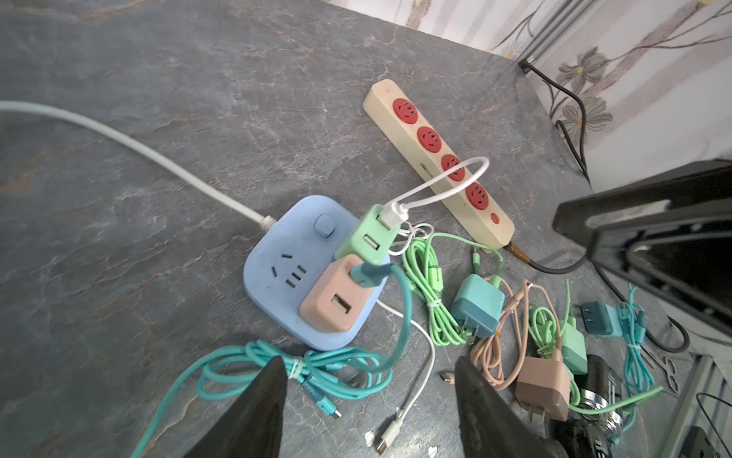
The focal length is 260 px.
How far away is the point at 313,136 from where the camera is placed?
0.279m

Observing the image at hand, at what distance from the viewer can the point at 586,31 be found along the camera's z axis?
0.585m

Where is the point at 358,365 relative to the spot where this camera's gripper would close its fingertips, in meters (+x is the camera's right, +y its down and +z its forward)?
(-0.010, 0.042, 0.087)

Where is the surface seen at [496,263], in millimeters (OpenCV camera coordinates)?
(163, 45, 334)

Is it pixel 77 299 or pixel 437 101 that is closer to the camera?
pixel 77 299

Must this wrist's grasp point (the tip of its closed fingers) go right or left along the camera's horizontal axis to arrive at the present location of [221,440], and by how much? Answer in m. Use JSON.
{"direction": "left", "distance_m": 0.036}

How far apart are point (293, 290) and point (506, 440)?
0.491 ft

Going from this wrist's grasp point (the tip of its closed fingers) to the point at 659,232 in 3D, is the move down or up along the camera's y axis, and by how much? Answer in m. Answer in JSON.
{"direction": "up", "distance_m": 0.048}

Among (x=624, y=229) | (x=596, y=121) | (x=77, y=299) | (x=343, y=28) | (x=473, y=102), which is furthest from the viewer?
(x=596, y=121)

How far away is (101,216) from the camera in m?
0.173

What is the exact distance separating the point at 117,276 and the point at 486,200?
1.158ft

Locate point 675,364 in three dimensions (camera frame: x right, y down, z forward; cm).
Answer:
(52.0, 22.3, 43.8)

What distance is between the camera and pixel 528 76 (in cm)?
67.0

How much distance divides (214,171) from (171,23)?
0.162 m

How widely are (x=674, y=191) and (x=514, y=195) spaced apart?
314mm

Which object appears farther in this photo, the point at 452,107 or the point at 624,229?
the point at 452,107

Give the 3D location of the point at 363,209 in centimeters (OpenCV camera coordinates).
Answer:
(-0.9, -1.7, 27.2)

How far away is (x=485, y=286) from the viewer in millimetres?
262

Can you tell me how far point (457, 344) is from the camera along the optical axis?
244 millimetres

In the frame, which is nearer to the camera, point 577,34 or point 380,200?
point 380,200

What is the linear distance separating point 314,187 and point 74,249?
0.552ft

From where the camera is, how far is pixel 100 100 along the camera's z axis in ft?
0.655

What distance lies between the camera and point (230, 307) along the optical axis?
0.186 m

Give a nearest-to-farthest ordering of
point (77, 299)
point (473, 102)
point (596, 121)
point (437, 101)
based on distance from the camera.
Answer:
1. point (77, 299)
2. point (437, 101)
3. point (473, 102)
4. point (596, 121)

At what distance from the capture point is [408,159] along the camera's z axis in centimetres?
32.8

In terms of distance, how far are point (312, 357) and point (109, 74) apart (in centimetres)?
27.0

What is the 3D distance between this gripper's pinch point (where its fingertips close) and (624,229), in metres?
0.108
